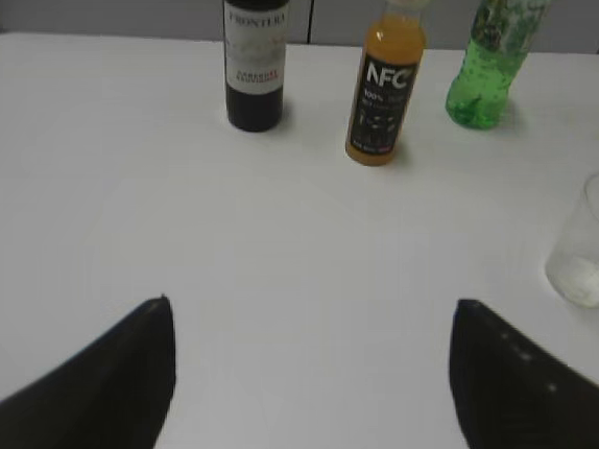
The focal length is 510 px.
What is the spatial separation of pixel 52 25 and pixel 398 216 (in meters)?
0.522

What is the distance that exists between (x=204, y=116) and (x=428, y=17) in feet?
1.010

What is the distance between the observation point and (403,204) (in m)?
0.490

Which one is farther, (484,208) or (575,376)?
(484,208)

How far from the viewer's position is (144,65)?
25.07 inches

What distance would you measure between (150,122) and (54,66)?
0.575 feet

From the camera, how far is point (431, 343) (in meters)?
0.397

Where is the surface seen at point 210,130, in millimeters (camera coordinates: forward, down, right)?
(557, -103, -98)

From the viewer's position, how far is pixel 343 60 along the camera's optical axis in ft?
2.135

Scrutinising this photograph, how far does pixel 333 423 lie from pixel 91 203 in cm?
29.8

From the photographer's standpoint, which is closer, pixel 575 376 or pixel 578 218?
pixel 575 376

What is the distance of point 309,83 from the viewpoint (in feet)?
2.026

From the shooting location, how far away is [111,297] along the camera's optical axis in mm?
420

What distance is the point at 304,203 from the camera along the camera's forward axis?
0.490m

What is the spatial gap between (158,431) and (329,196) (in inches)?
15.48

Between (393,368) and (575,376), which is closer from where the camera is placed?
(575,376)

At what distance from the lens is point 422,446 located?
1.144ft

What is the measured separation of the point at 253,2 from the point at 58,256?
27.4 centimetres

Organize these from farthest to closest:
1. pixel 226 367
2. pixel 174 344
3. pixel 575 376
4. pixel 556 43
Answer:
pixel 556 43
pixel 226 367
pixel 174 344
pixel 575 376

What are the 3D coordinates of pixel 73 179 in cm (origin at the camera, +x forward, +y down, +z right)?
(50.7, -4.5, -22.2)

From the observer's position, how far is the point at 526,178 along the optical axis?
51.5cm

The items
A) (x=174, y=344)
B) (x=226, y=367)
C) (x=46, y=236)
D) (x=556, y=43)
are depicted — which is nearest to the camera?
(x=174, y=344)

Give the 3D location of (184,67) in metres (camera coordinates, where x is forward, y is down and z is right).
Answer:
(0.634, -0.196, -0.144)
